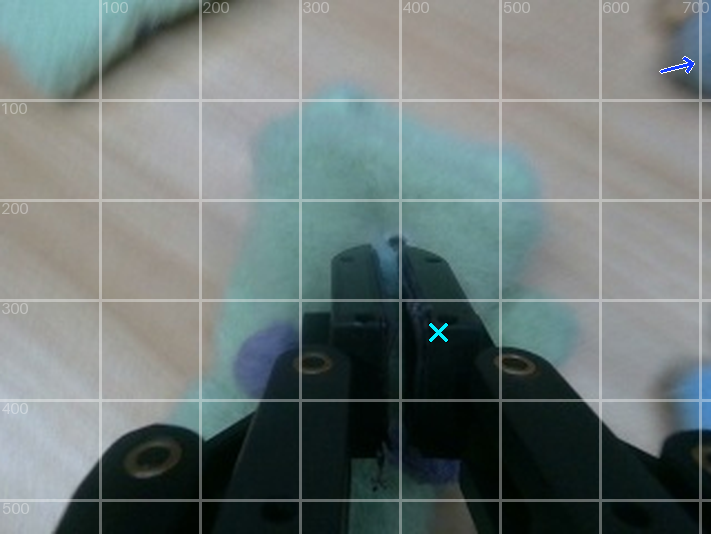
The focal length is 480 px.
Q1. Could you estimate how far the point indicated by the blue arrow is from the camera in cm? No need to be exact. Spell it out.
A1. Fifteen centimetres.

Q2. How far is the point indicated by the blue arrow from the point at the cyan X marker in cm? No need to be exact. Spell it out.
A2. Fourteen centimetres.

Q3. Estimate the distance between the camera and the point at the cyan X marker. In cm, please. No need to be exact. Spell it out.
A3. Seven centimetres.

